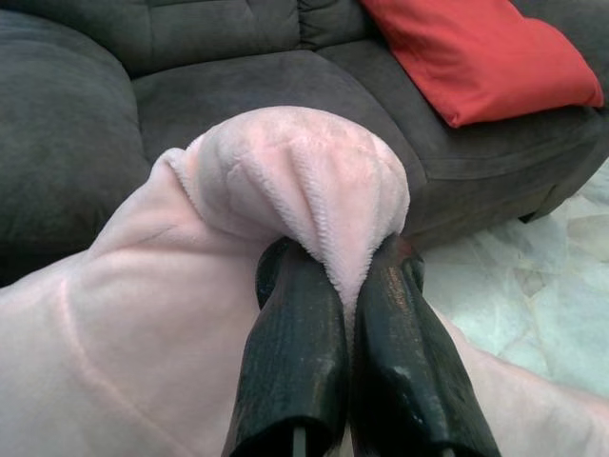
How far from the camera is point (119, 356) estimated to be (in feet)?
0.385

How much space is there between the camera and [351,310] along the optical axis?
66mm

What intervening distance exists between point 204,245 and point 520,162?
2.919ft

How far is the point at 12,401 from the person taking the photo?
121 millimetres

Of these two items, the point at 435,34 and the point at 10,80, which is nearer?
the point at 10,80

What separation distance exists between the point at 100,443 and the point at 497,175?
87.0 cm

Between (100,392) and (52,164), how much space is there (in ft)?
1.359

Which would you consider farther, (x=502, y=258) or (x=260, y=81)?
(x=502, y=258)

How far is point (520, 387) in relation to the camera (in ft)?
0.568

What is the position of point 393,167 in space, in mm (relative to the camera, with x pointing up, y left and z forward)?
(13, -19, 88)

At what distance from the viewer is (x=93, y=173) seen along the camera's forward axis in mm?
464

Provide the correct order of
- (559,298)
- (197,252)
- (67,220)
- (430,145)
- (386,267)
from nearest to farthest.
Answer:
(386,267), (197,252), (67,220), (430,145), (559,298)

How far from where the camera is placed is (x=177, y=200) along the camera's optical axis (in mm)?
119

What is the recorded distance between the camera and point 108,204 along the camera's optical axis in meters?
0.466

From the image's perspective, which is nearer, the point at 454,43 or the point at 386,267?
the point at 386,267

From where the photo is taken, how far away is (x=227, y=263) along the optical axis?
11.4 cm

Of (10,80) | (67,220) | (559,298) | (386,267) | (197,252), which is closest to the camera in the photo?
(386,267)

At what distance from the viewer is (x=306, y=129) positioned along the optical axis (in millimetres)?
83

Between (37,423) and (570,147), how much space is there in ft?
3.479

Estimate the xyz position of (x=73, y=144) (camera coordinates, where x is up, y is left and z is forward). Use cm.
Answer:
(9.9, 29.0, 47.3)

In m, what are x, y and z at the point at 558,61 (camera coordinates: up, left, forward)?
(0.339, -0.519, 0.800)

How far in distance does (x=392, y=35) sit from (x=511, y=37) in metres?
0.255

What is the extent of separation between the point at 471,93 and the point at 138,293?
0.776 m
